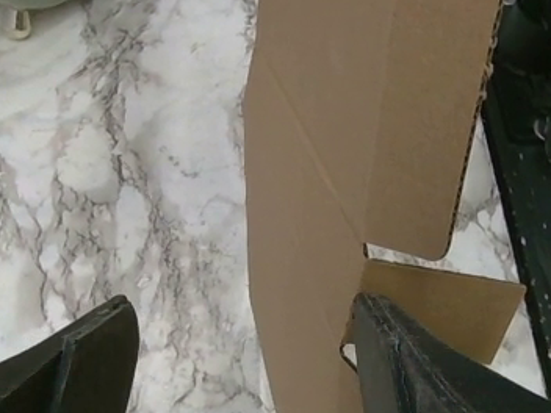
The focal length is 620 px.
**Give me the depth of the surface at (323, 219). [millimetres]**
It's about 194 millimetres away.

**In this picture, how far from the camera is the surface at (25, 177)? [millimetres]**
Close to 479 millimetres.

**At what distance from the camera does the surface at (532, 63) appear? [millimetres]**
About 548 millimetres from the camera.

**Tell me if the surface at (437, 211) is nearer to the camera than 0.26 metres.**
yes

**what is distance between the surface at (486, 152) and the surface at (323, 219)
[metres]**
Roughly 0.370 metres in a straight line.

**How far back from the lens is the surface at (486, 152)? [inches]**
Looks like 20.6 inches.

